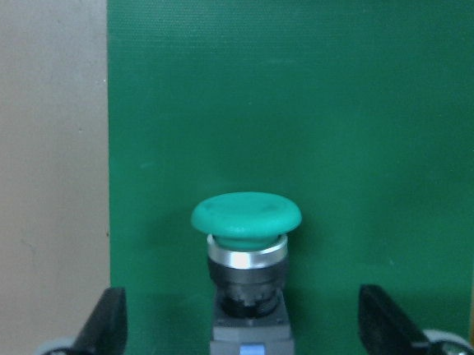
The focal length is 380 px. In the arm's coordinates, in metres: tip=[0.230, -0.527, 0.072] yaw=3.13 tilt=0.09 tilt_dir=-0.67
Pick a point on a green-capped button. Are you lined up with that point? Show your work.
Green-capped button: pixel (246, 221)
Where the gripper would land: (241, 297)
Error right in the image ≈ 0.003 m
Error up in the image ≈ 0.035 m
Image right, in the arm's axes = (cos(yaw), sin(yaw)) = (cos(3.13), sin(3.13)) = (-1.000, 0.012)
Image up, in the arm's axes = (-sin(yaw), cos(yaw)) = (-0.012, -1.000)
Move = error right × image right + error up × image up = 0.003 × (-1.000, 0.012) + 0.035 × (-0.012, -1.000) = (-0.003, -0.035) m
Target = tip + move = (0.230, -0.527) + (-0.003, -0.035) = (0.227, -0.562) m
Distance to move = √((-0.003)² + (-0.035)²) = 0.035 m
Lined up (within 0.02 m)? 0.035 ≥ 0.02, so no
